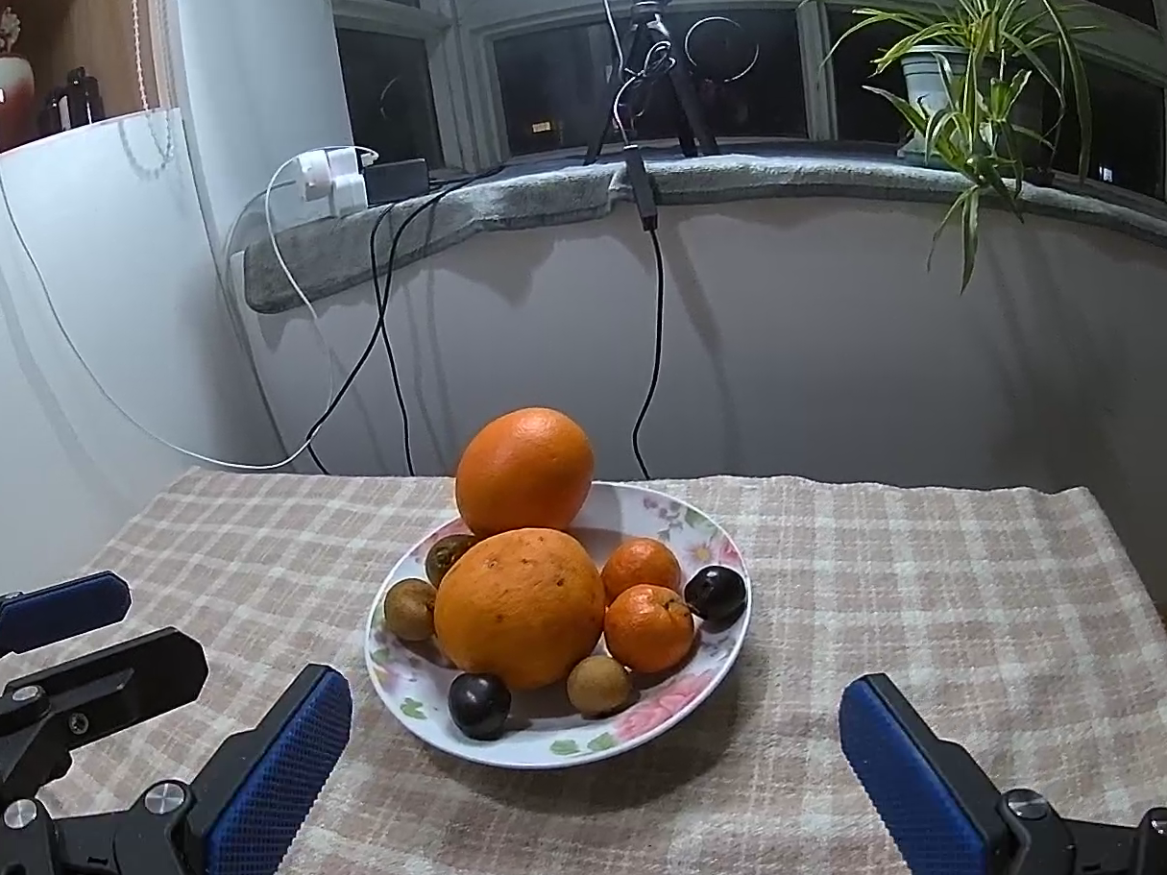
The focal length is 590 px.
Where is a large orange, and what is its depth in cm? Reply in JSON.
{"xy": [524, 604], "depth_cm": 22.2}
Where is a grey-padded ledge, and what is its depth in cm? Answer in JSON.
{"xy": [327, 253], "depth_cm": 49.9}
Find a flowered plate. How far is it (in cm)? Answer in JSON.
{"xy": [546, 734], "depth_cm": 21.8}
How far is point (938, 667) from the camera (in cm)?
23.1
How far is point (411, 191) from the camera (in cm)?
50.1
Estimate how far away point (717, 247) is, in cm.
42.4
